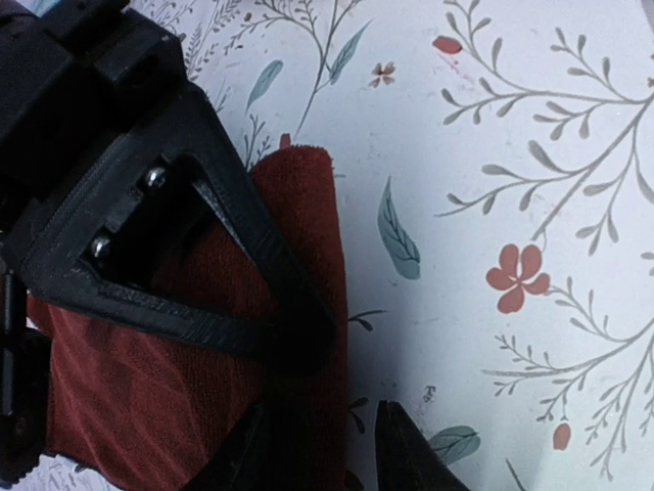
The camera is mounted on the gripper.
Is the closest approach of the TCP's axis to the red towel near [144, 406] within 50 mm?
1: No
2: Yes
1

